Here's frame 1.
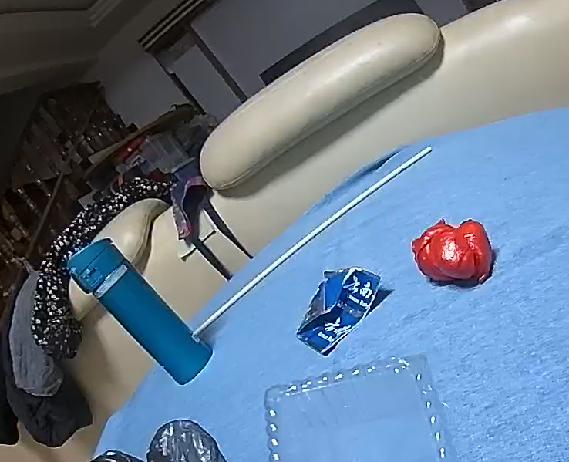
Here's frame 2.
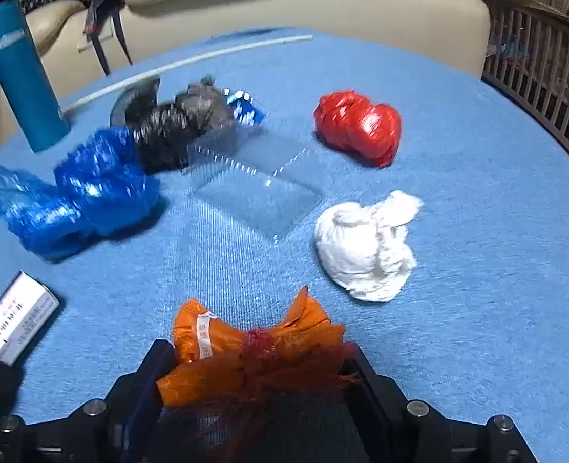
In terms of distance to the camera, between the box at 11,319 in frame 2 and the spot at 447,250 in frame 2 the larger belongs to the spot at 447,250 in frame 2.
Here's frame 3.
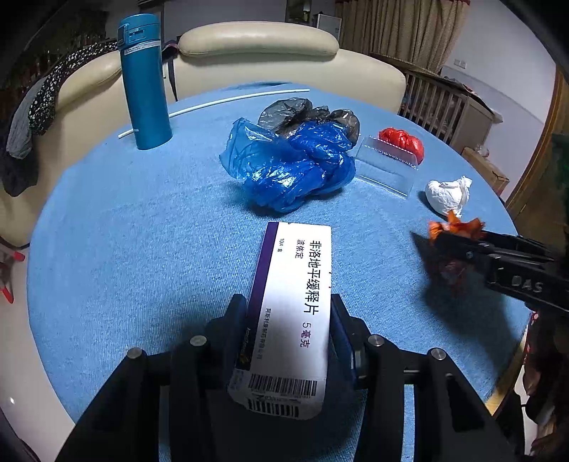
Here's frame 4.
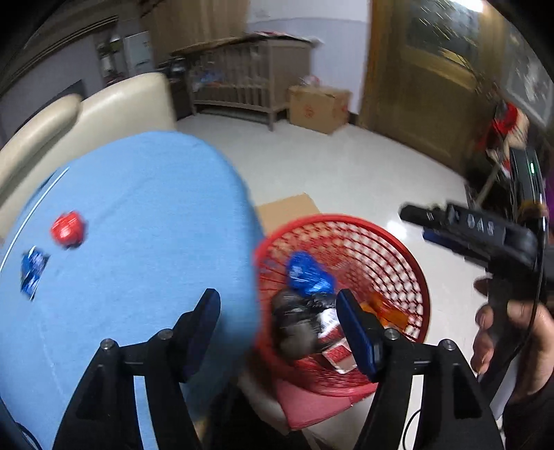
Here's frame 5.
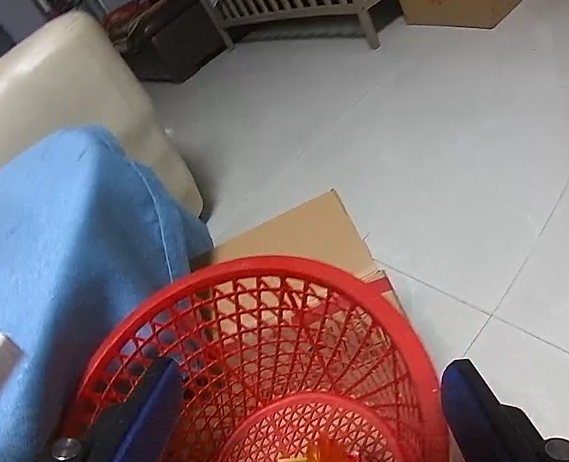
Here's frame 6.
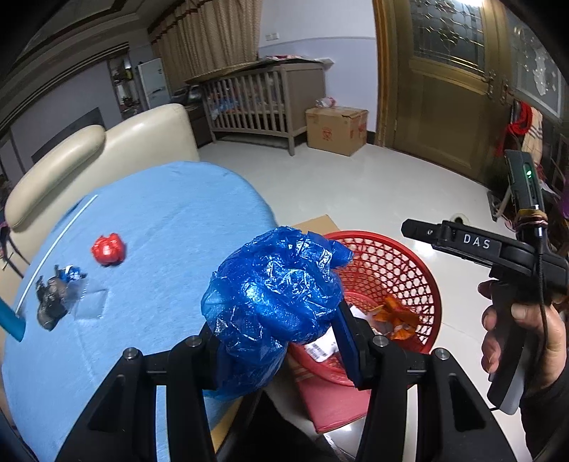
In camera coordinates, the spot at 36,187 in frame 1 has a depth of 12 feet.
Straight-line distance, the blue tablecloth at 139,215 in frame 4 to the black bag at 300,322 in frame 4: 1 foot.
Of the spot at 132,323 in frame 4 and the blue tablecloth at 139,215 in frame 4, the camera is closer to the spot at 132,323 in frame 4.
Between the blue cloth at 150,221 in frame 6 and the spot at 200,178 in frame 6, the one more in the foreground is the blue cloth at 150,221 in frame 6.
